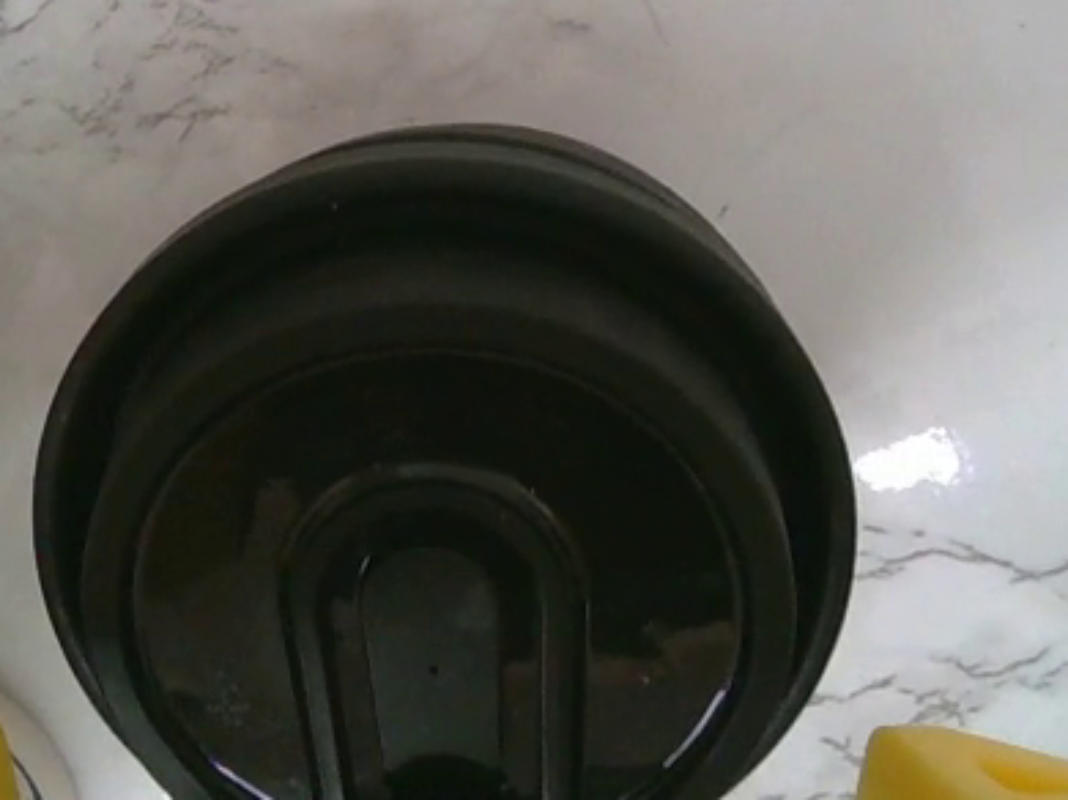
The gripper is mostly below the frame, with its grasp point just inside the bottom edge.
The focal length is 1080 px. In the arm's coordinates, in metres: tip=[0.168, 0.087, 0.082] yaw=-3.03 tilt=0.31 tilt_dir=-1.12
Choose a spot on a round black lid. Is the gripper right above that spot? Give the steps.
Round black lid: at (436, 516)
Spot straight below the gripper: (449, 702)
Error right in the image ≈ -0.001 m
Error up in the image ≈ 0.019 m
Image right, in the arm's axes = (cos(yaw), sin(yaw)) = (cos(-3.03), sin(-3.03)) = (-0.994, -0.111)
Image up, in the arm's axes = (-sin(yaw), cos(yaw)) = (0.111, -0.994)
Move = error right × image right + error up × image up = -0.001 × (-0.994, -0.111) + 0.019 × (0.111, -0.994) = (0.003, -0.019) m
Target = tip + move = (0.168, 0.087) + (0.003, -0.019) = (0.171, 0.068) m
Length of the move = √(0.003² + (-0.019)²) = 0.019 m
Lined up (within 0.02 m)? 0.019 < 0.02, so yes
